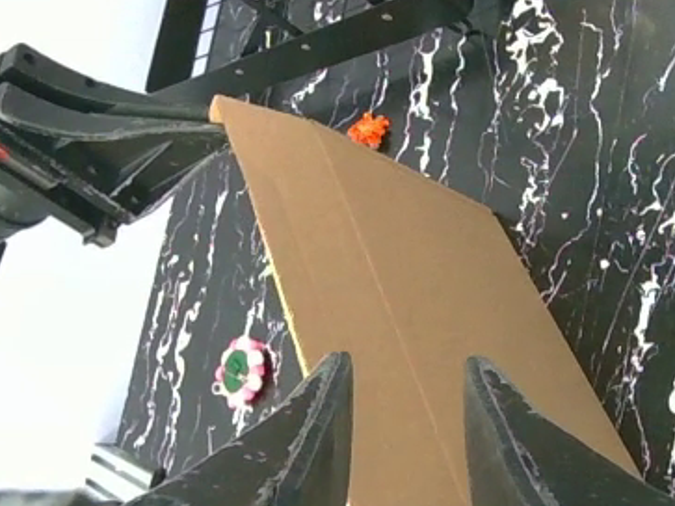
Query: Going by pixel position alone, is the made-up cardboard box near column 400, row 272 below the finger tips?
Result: no
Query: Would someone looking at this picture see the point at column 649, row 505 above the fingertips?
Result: no
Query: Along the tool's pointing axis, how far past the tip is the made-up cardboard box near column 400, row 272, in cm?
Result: 15.8
